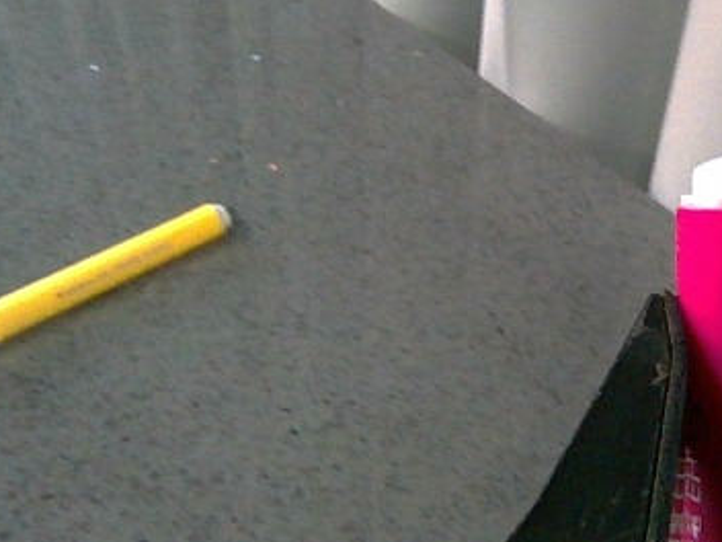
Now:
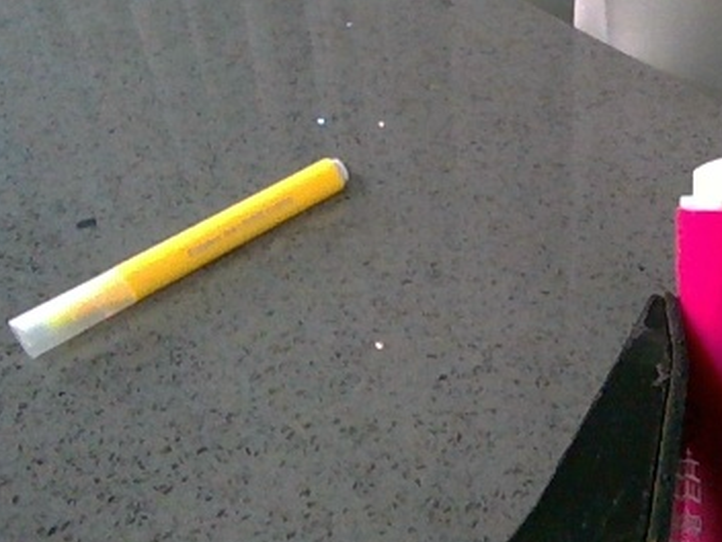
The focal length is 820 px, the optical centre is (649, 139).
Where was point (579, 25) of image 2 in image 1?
[482, 73]
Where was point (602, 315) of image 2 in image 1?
[454, 376]
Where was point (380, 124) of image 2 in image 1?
[271, 167]
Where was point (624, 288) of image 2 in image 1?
[480, 349]
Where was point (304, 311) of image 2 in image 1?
[168, 358]
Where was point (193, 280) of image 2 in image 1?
[62, 320]
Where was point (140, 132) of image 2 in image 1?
[29, 160]
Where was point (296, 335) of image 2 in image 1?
[157, 383]
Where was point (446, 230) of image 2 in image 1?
[319, 282]
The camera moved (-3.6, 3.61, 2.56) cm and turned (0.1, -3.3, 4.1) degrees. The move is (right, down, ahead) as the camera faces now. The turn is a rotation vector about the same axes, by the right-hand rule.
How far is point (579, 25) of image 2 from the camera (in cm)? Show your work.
In image 1: (482, 73)
Lens distortion: small
Without the rotation = (482, 73) rotated by (-0.1, 3.3, -4.1) degrees = (526, 85)
Parallax in y = 85 − 25 = 60 px
Pixels from centre = 85 − 139 = -54 px
Depth = (focal length × move down − pixels from centre × move ahead) ÷ parallax = (820 × 3.61 − (-54) × 2.56) ÷ 60 = (2960.2 − (-138.24)) ÷ 60 = 3098.44 ÷ 60 = 51.6 cm
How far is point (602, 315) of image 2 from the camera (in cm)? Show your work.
In image 1: (454, 376)
Lens distortion: small
Without the rotation = (454, 376) rotated by (-0.1, 3.3, -4.1) degrees = (520, 386)
Parallax in x = 520 − 602 = -82 px
Pixels from centre = 520 − 649 = -129 px
Depth = (focal length × move right − pixels from centre × move ahead) ÷ parallax = (820 × (-3.6) − (-129) × 2.56) ÷ (-82) = (-2952 − (-330.24)) ÷ (-82) = -2621.76 ÷ (-82) = 32.0 cm
